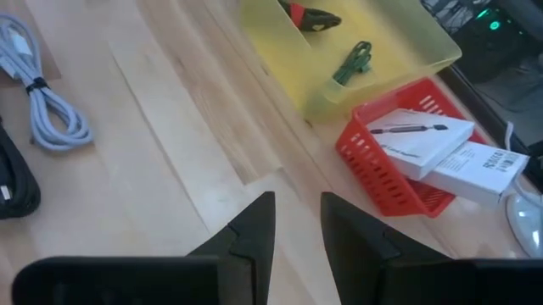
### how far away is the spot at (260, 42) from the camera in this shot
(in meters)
It's about 0.311 m away.

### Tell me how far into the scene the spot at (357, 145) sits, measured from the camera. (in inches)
Looks like 10.3 in.

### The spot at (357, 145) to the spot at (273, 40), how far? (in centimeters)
Roughly 13.9 cm.

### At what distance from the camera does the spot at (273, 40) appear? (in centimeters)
Its depth is about 28.8 cm.

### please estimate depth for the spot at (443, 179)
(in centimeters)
24.1 cm, roughly.

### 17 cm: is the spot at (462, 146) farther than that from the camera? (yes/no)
yes

